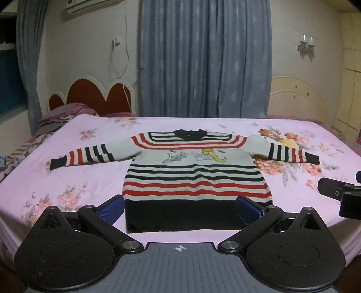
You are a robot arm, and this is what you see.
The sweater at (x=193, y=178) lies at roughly 20.4 inches from the camera.
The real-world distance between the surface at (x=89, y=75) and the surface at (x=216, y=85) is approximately 63.4 inches.
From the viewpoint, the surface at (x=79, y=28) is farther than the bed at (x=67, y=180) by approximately 37.6 inches.
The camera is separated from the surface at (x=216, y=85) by 71.6 inches.
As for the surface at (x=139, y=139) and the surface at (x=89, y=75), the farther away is the surface at (x=89, y=75).
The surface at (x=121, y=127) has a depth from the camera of 34.8 inches.
